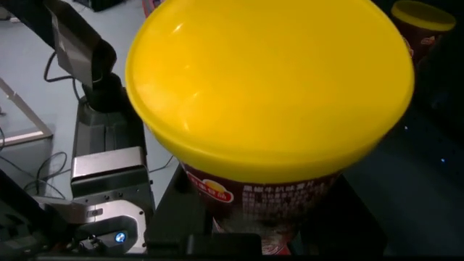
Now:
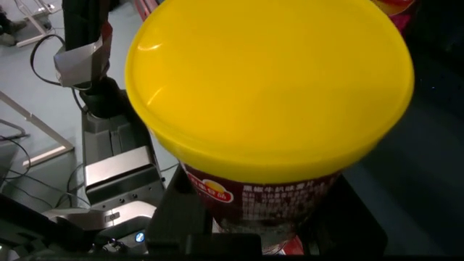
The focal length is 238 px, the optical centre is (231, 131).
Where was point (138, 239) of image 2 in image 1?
[117, 239]
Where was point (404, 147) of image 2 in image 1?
[387, 187]
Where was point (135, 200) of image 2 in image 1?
[120, 199]
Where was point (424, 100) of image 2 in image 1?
[408, 147]
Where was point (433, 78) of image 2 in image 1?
[418, 129]
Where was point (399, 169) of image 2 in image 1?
[381, 206]
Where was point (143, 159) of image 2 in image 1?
[135, 160]
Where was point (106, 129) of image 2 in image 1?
[101, 123]
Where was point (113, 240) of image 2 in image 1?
[93, 236]
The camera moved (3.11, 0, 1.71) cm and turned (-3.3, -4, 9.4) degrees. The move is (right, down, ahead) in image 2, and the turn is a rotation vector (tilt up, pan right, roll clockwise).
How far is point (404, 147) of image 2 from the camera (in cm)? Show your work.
Same point in image 1: (387, 187)
Lens distortion: small
Without the rotation = (387, 187) rotated by (3.3, 4, -9.4) degrees = (417, 147)
Disparity in x = 417 - 404 = 13 px
Pixels from centre = 417 - 231 = 186 px
Depth = (focal length · move right - pixels from centre · move ahead) / disparity = (238 · 3.11 - 186 · 1.71) / 13 = (740.18 - 318.06) / 13 = 422.12 / 13 = 32.5 cm
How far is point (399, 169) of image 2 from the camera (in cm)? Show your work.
Same point in image 1: (381, 206)
Lens distortion: small
Without the rotation = (381, 206) rotated by (3.3, 4, -9.4) degrees = (413, 167)
Disparity in x = 413 - 399 = 14 px
Pixels from centre = 413 - 231 = 182 px
Depth = (focal length · move right - pixels from centre · move ahead) / disparity = (238 · 3.11 - 182 · 1.71) / 14 = (740.18 - 311.22) / 14 = 428.96 / 14 = 30.6 cm
